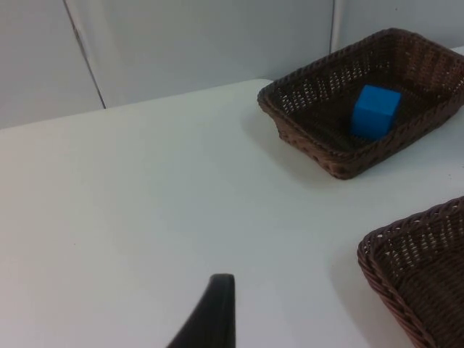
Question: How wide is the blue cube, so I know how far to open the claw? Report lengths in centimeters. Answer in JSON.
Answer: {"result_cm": 5.3}

